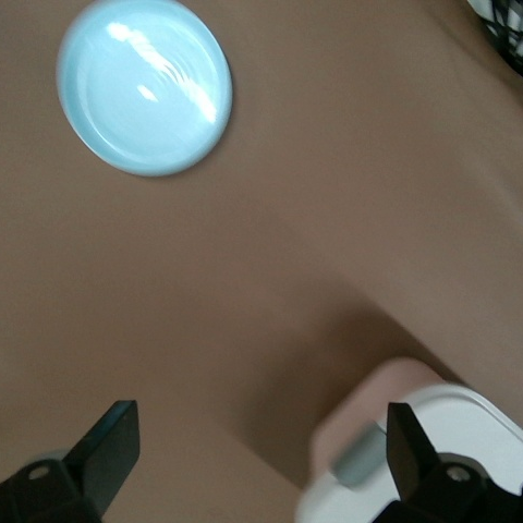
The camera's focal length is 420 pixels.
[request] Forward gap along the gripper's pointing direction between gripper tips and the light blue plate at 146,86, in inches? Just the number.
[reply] 12.9
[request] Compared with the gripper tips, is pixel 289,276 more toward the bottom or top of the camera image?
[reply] top
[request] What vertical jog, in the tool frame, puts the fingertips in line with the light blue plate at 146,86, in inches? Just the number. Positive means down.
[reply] -9.3
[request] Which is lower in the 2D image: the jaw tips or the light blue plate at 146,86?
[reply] the jaw tips
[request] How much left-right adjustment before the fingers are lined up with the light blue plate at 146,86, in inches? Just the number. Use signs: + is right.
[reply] -5.9
